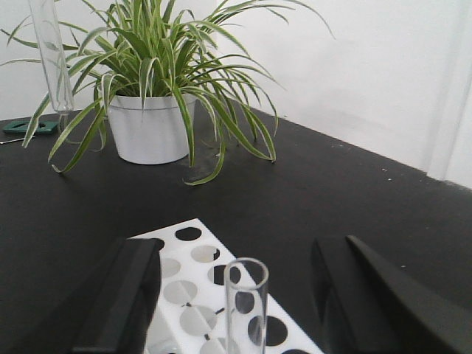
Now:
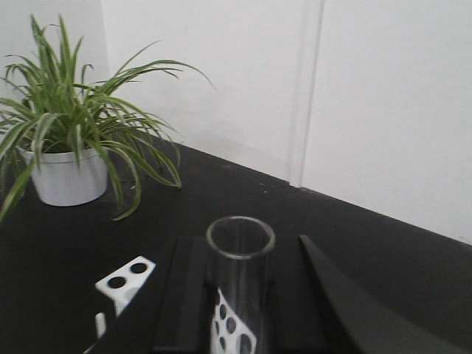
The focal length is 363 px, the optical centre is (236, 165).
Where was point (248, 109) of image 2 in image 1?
[376, 70]
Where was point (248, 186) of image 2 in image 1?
[365, 170]
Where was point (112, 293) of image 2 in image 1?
hidden
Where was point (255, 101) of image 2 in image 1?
[388, 58]
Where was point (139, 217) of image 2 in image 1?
[217, 187]
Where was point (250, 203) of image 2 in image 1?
[365, 191]
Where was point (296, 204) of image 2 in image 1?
[436, 201]
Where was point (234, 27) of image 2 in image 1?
out of view
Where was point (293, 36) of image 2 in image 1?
out of view
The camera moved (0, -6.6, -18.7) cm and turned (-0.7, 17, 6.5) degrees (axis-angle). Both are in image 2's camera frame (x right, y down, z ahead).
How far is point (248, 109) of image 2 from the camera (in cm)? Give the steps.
Match in image 1: (376, 70)
Lens distortion: small
With the camera's turn undone = (376, 70) rotated by (0.7, -17, -6.5) degrees = (251, 63)
Shift in y = 63 - 109 = -46 px
Pixels from centre = 63 - 165 = -102 px
Depth = (focal length * move down - pixels from centre * move ahead) / shift = (363 * (-6.6) - (-102) * (-18.7)) / (-46) = (-2395.8 - 1907.4) / (-46) = -4303.2 / (-46) = 93.5 cm
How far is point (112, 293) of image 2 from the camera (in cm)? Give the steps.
Match in image 1: hidden, so can't triangulate
Depth by eye ~ 43.5 cm
